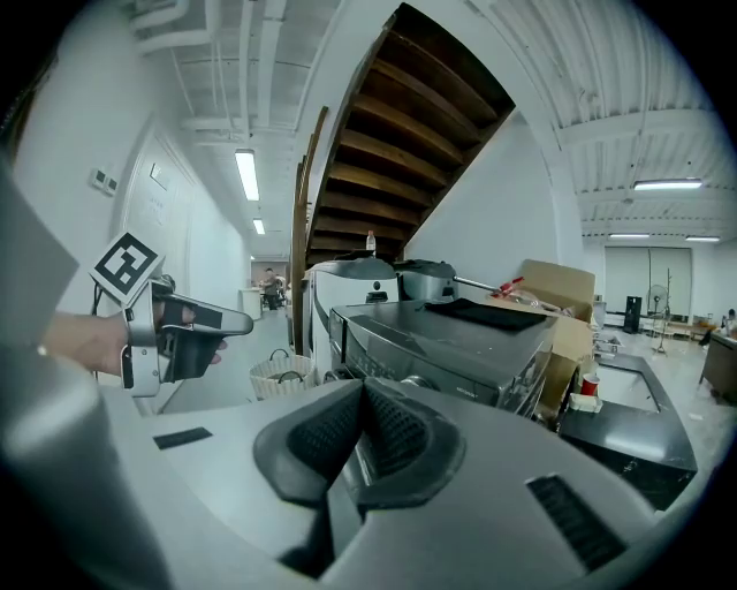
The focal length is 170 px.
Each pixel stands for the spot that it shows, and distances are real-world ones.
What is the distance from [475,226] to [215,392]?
274.2cm

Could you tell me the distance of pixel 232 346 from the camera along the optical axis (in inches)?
80.79

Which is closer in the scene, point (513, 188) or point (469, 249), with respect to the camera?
point (513, 188)

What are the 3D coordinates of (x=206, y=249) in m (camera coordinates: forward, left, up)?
(1.894, 2.227, 0.603)

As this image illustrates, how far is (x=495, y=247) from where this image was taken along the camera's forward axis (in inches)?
50.14

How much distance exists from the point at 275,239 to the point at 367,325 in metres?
4.546

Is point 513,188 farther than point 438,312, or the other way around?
point 513,188

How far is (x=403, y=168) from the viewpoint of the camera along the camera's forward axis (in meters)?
1.304

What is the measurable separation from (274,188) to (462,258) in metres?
3.023

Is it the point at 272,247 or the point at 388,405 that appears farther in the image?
the point at 272,247

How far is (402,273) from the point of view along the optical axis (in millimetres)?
1471

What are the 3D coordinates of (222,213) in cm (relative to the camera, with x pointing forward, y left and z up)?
(234.9, 246.8, 135.9)

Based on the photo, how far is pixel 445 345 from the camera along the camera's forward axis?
265 mm

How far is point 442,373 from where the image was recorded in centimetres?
19.8

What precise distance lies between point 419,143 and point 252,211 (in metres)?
3.654

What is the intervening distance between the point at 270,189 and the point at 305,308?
8.416 feet

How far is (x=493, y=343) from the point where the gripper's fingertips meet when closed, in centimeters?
26.7

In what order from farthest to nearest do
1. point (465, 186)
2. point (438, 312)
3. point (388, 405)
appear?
point (465, 186), point (438, 312), point (388, 405)

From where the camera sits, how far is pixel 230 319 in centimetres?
16.6

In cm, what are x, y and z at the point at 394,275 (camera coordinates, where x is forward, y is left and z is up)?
(112.7, -18.5, 10.9)

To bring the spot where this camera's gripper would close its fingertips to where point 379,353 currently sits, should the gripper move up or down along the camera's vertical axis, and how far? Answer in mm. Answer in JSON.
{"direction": "down", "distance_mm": 60}

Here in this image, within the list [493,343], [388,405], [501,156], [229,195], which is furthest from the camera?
[229,195]

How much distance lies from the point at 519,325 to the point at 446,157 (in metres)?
1.646

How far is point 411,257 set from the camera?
213.4 cm

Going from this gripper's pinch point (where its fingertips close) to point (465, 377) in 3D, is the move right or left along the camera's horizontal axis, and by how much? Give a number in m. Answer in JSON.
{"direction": "right", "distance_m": 0.122}

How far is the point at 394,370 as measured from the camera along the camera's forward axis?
274 mm

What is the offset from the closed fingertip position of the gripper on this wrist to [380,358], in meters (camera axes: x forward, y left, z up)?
(0.203, -0.034, -0.070)
